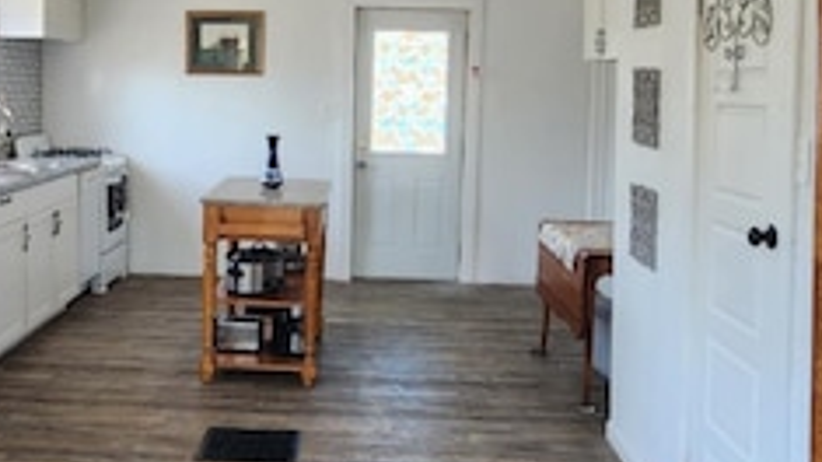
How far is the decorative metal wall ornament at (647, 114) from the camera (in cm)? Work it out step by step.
Edges: (646, 66), (645, 148)
Actual span ~ 30.3 cm
Span in pixels = sqrt((646 - 645)**2 + (148 - 66)**2) = 82 px
Focal length ~ 860 px
Distance from the camera = focal length * actual span / span in pixels = 860 * 30.3 / 82 = 317.8 cm
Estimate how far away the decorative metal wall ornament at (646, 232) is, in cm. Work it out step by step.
Edges: (644, 185), (642, 267)
Actual span ~ 29.8 cm
Span in pixels = sqrt((644 - 642)**2 + (267 - 185)**2) = 82 px
Distance from the camera = focal length * actual span / span in pixels = 860 * 29.8 / 82 = 312.5 cm
